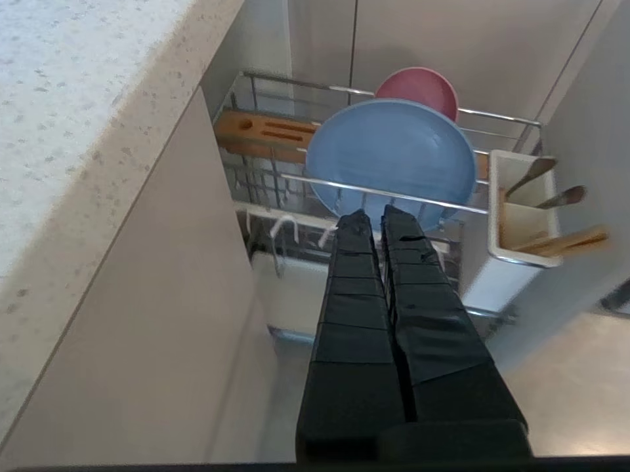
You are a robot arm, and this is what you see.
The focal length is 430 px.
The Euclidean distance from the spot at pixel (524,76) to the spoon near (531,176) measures 21.3 cm.
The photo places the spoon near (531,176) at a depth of 52.0 cm.
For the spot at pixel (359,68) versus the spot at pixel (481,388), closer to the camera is the spot at pixel (481,388).
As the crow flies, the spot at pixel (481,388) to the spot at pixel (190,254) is 30.8 cm.
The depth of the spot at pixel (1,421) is 15.7 cm.
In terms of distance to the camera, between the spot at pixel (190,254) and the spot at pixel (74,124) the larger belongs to the spot at pixel (190,254).
